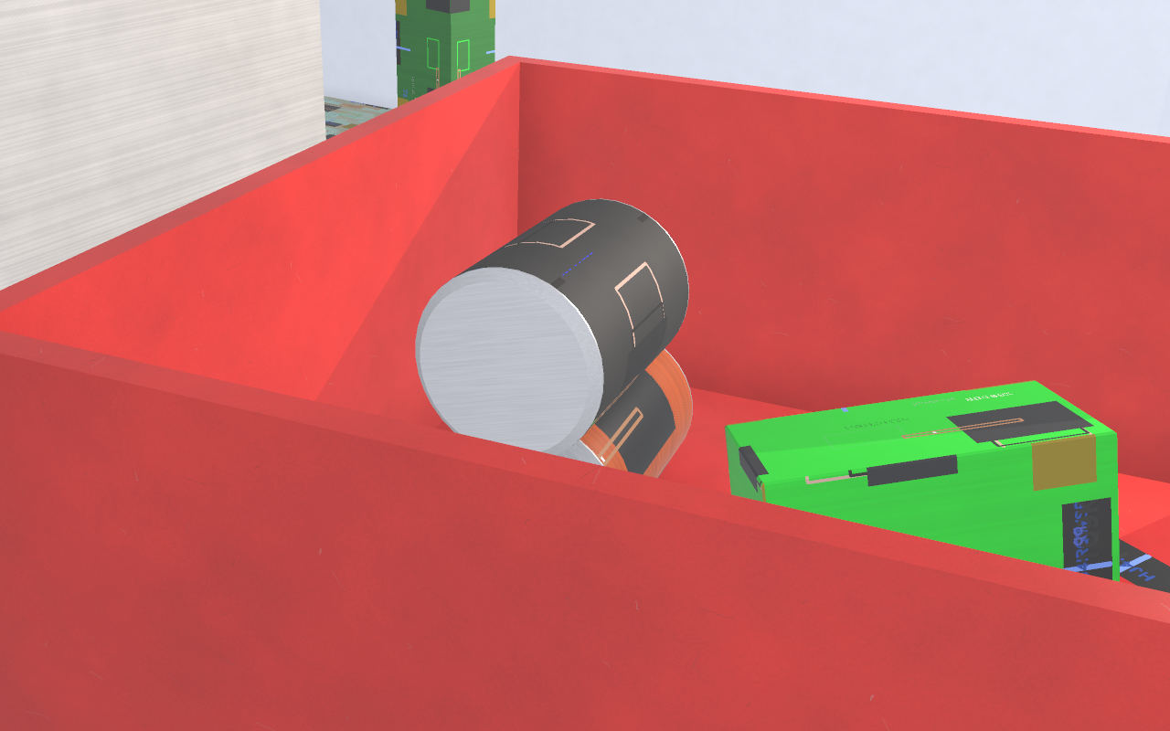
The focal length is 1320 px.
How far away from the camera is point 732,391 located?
71.7 centimetres

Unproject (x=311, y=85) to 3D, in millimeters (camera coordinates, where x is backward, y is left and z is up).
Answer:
(-1085, 225, 231)

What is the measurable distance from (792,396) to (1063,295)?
5.81 inches

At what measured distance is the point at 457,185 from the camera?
25.34 inches

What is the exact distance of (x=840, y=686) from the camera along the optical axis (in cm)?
29.5

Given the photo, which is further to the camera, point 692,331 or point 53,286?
point 692,331

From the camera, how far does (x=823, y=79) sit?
403.9cm

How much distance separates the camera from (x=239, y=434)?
1.087ft

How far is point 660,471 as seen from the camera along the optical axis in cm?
58.5

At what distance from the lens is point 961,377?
0.67 m

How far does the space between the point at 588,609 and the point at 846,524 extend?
2.57 inches

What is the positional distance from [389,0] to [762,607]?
466.8 centimetres

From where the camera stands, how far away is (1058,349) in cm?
64.3

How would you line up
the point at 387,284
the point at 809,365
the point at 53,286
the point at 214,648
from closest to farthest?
the point at 214,648
the point at 53,286
the point at 387,284
the point at 809,365

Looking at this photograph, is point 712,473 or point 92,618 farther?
point 712,473

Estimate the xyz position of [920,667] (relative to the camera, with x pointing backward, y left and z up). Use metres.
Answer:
(-0.285, -0.073, -0.065)

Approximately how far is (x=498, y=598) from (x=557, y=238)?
0.20m

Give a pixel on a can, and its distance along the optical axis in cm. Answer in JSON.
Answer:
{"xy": [552, 326], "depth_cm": 45.7}
